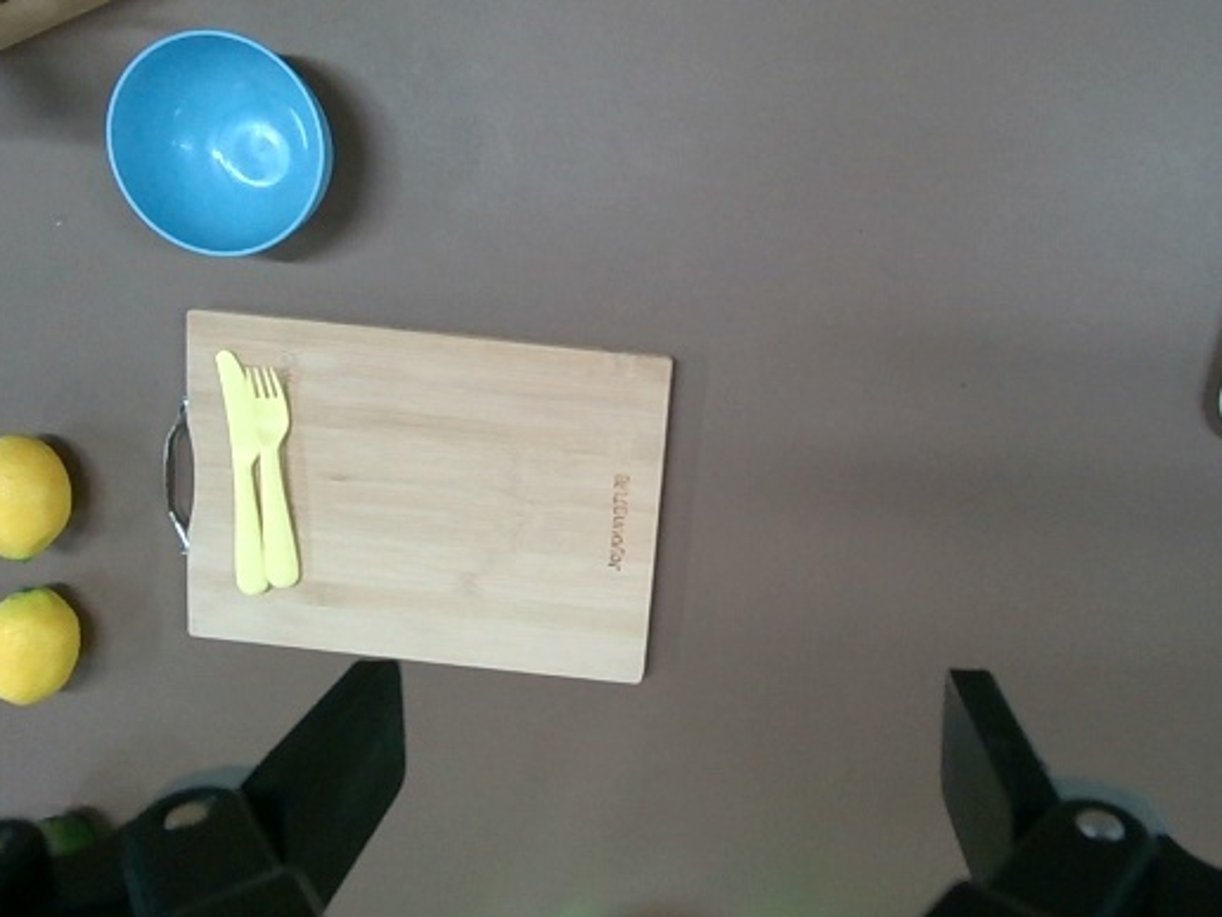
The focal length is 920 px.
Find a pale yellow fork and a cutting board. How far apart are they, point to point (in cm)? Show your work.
Pale yellow fork: pixel (280, 550), depth ≈ 64.0 cm
Cutting board: pixel (474, 479), depth ≈ 63.5 cm
Difference across the image ≈ 14.7 cm
Depth difference = 64.0 − 63.5 = 0.5 cm
Straight-line distance = √(difference across the image² + depth difference²) = √(14.7² + 0.5²) = 14.7 cm
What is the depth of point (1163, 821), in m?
0.688
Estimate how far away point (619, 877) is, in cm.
69.8
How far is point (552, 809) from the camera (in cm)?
68.8
